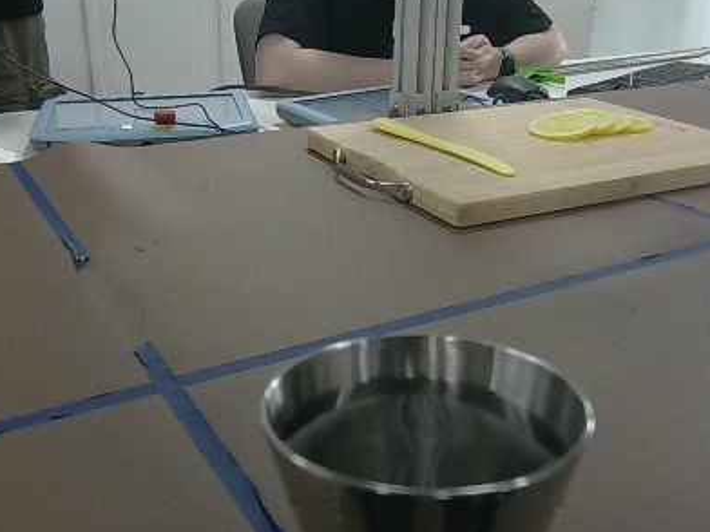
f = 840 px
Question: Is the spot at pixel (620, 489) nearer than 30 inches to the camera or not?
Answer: Yes.

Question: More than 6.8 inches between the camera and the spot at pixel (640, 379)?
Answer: Yes.

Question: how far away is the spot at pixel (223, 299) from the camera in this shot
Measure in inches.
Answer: 17.9

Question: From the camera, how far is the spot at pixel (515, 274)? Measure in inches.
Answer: 19.3

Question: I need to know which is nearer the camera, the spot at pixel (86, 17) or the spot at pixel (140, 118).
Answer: spot at pixel (140, 118)

